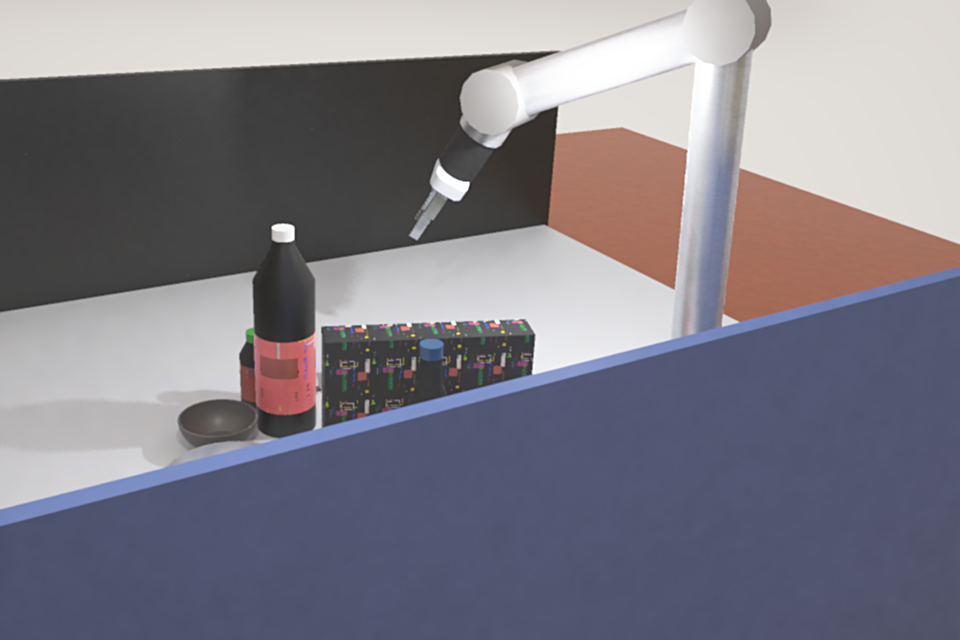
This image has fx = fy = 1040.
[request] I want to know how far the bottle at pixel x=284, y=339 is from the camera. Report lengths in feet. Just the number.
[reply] 5
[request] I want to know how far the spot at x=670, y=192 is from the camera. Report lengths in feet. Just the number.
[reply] 20
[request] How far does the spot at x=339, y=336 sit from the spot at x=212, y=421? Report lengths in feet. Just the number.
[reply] 1
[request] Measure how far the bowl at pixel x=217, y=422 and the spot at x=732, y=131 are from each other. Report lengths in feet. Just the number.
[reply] 3
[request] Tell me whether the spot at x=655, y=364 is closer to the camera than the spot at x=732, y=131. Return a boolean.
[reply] true
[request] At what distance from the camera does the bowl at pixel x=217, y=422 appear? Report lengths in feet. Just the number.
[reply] 5
